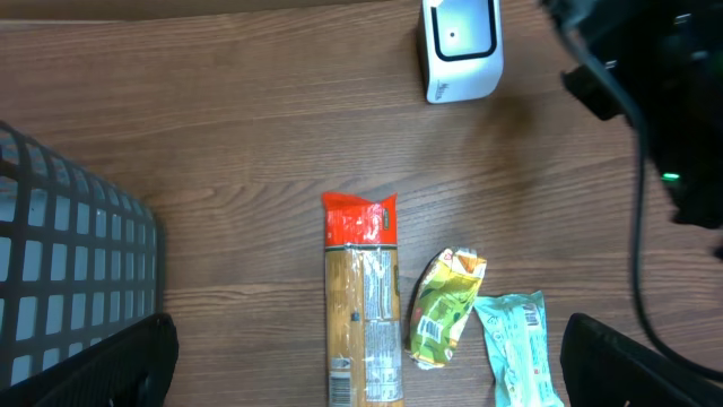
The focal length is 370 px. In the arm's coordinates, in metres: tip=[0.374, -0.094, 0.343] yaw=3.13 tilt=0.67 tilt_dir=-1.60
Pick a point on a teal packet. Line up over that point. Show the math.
Teal packet: pixel (511, 312)
Going straight down, the gripper lands at: (358, 297)
Gap right in the picture ≈ 0.174 m
Gap up in the picture ≈ -0.016 m
Picture right, in the arm's axes = (cos(yaw), sin(yaw)) = (cos(3.13), sin(3.13)) = (-1.000, 0.012)
Picture up, in the arm's axes = (-sin(yaw), cos(yaw)) = (-0.012, -1.000)
Move = gap right × picture right + gap up × picture up = 0.174 × (-1.000, 0.012) + (-0.016) × (-0.012, -1.000) = (-0.174, 0.018) m
Target = tip + move = (0.374, -0.094) + (-0.174, 0.018) = (0.200, -0.076) m
Distance to move = √((-0.174)² + 0.018²) = 0.175 m
Lined up before the move (within 0.02 m)? 0.175 ≥ 0.02, so no
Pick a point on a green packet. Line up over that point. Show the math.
Green packet: pixel (453, 276)
Going straight down, the gripper lands at: (358, 297)
Gap right in the picture ≈ 0.106 m
Gap up in the picture ≈ 0.024 m
Picture right, in the arm's axes = (cos(yaw), sin(yaw)) = (cos(3.13), sin(3.13)) = (-1.000, 0.012)
Picture up, in the arm's axes = (-sin(yaw), cos(yaw)) = (-0.012, -1.000)
Move = gap right × picture right + gap up × picture up = 0.106 × (-1.000, 0.012) + 0.024 × (-0.012, -1.000) = (-0.106, -0.023) m
Target = tip + move = (0.374, -0.094) + (-0.106, -0.023) = (0.268, -0.117) m
Distance to move = √((-0.106)² + (-0.023)²) = 0.108 m
Lined up before the move (within 0.02 m)? 0.108 ≥ 0.02, so no
